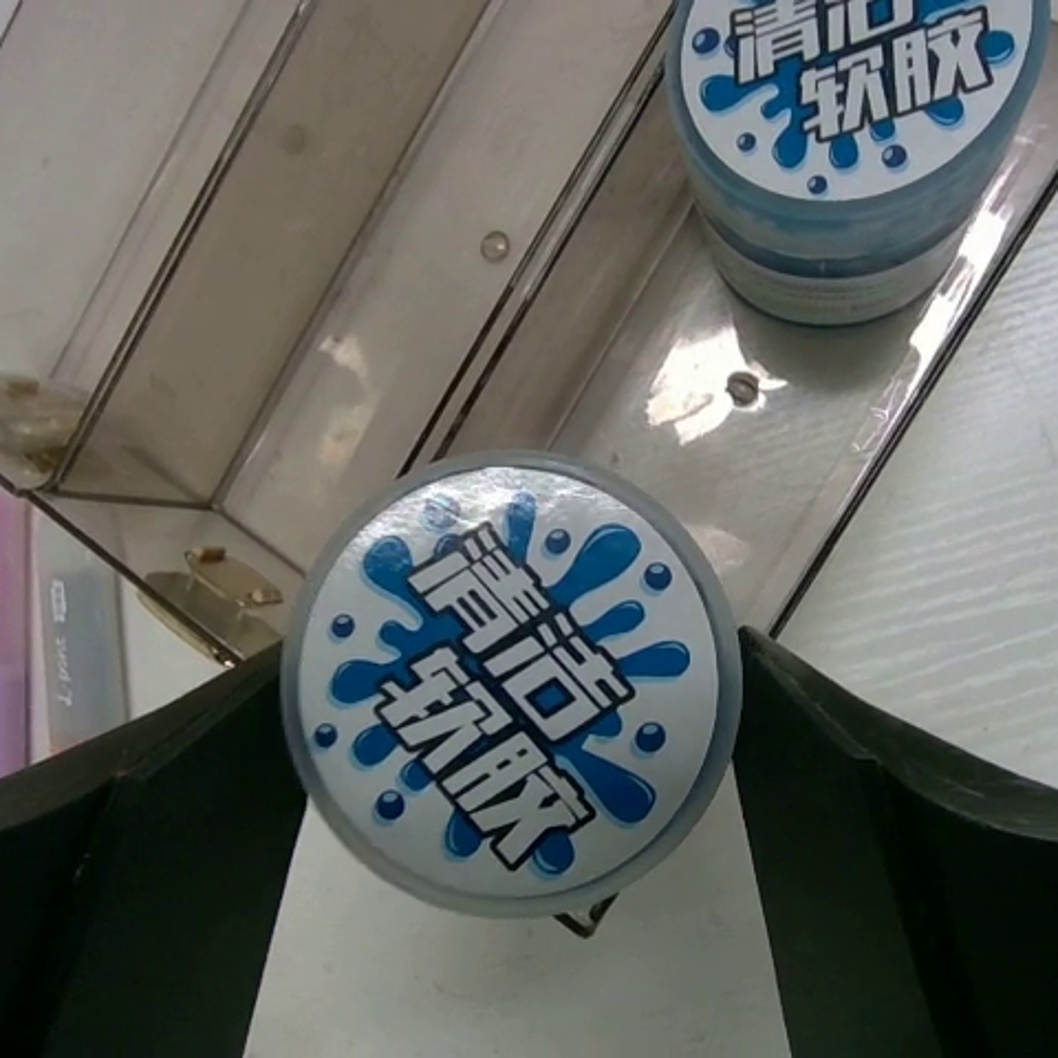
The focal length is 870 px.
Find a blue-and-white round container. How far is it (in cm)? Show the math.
Position in the image: (845, 126)
Edges: (688, 163), (999, 163)
Span in pixels = 999 - 688 = 311 px
Actual span ≈ 5.3 cm
Distance from the camera = focal length * actual span / span in pixels = 870 * 5.3 / 311 = 14.8 cm
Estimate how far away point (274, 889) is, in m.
0.12
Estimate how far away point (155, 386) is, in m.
0.21
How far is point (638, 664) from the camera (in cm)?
11.0
